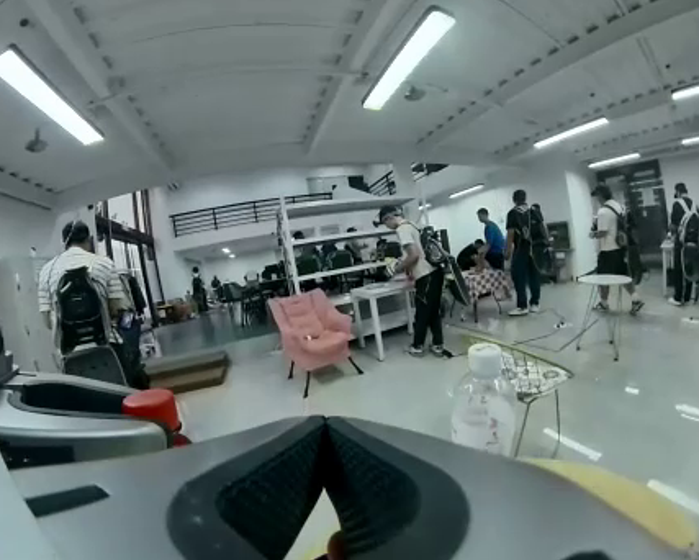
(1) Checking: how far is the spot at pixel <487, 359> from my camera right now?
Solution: 0.20 meters.
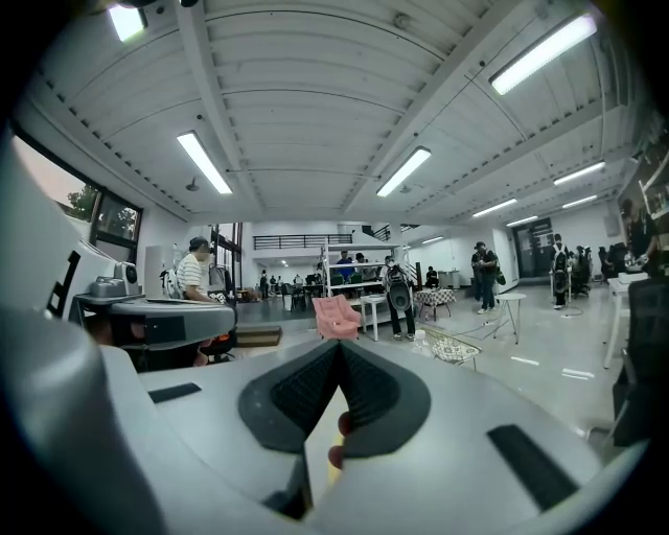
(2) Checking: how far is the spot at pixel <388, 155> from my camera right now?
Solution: 1.83 meters.
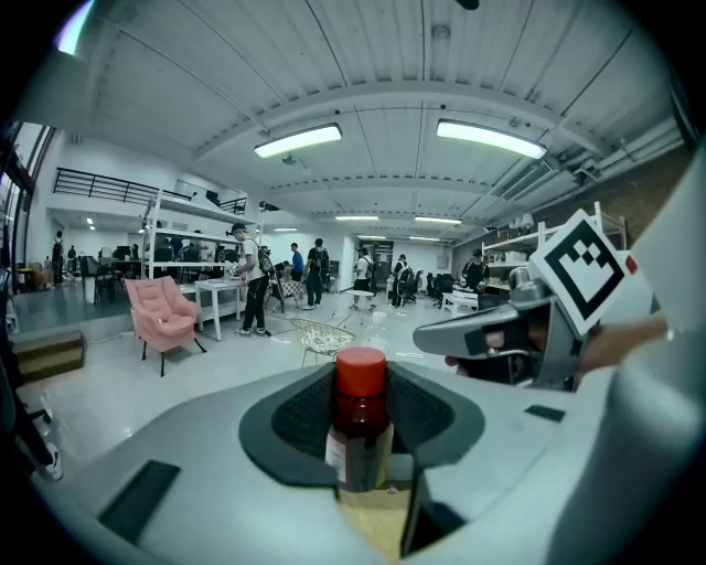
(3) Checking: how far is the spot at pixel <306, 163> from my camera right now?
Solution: 2.60 meters.
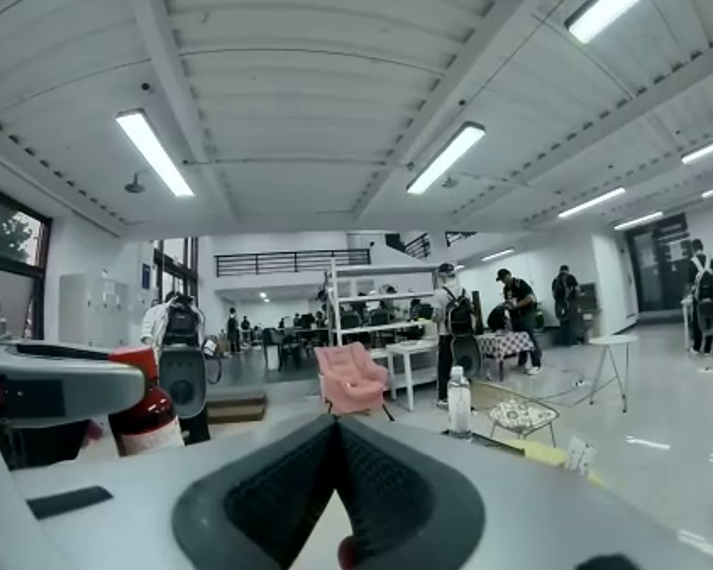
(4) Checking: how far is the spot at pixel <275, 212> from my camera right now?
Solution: 3.92 meters.
